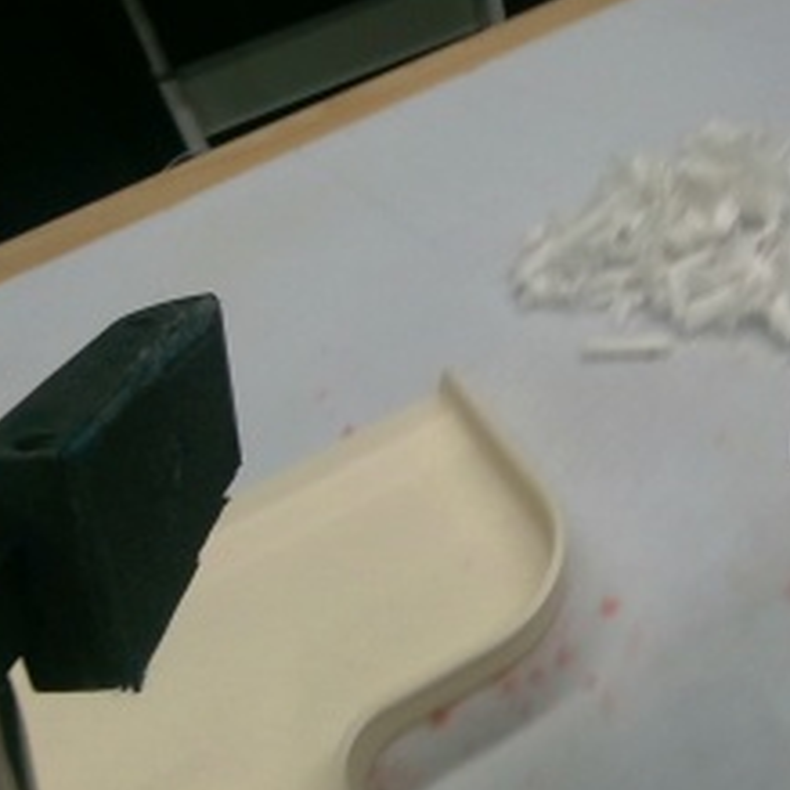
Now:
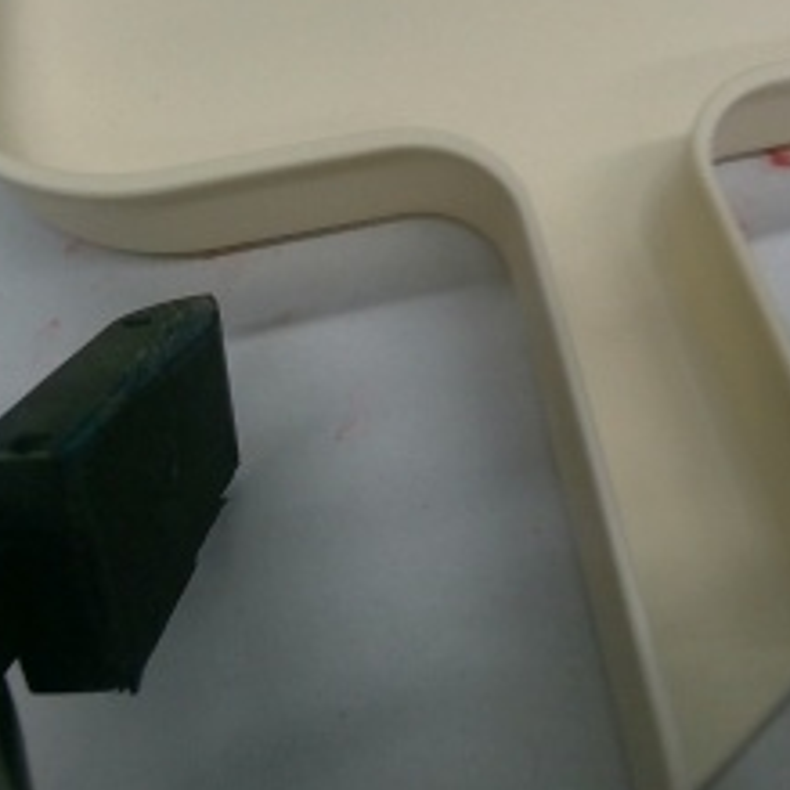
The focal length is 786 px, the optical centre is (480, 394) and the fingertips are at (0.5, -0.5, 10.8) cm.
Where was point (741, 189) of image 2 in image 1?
[412, 754]
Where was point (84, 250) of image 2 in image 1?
out of view
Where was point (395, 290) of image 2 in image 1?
out of view
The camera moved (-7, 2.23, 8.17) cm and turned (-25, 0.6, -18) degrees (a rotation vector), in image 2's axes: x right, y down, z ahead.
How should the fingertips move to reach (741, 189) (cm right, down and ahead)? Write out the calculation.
Match in image 1: (412, 754)
Lens distortion: small
With the camera's turn undone = (412, 754) rotated by (25, -0.6, 18) degrees = (362, 358)
Parallax in x = 362 - 741 = -379 px
Pixels from centre = 362 - 480 = -118 px
Depth = (focal length · move right - pixels from centre · move ahead) / parallax = (786 · (-7) - (-118) · 8.17) / (-379) = (-5502 - (-964.06)) / (-379) = -4537.94 / (-379) = 12.0 cm
Right of the camera = (x - centre x) · depth / focal length = (741 - 480) · 12.0 / 786 = 4.0 cm
Down from the camera = (y - centre y) · depth / focal length = (189 - 394) · 12.0 / 786 = -3.1 cm
Offset = (right, down, depth) - fingertips = (4.0, -3.1, 12.0) - (0.5, -0.5, 10.8) = (3.5, -2.6, 1.2) cm
Would closing now pinch that exact spot? no
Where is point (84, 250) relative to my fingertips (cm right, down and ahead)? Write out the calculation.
Match in image 1: out of view, so can't triangulate
Depth ≈ 11.8 cm
Right of the camera = (x - centre x) · depth / focal length = (84 - 480) · 11.8 / 786 = -5.9 cm
Down from the camera = (y - centre y) · depth / focal length = (250 - 394) · 11.8 / 786 = -2.2 cm
Offset = (right, down, depth) - fingertips = (-5.9, -2.2, 11.8) - (0.5, -0.5, 10.8) = (-6.4, -1.7, 1.0) cm
Would closing now pinch that exact spot? no
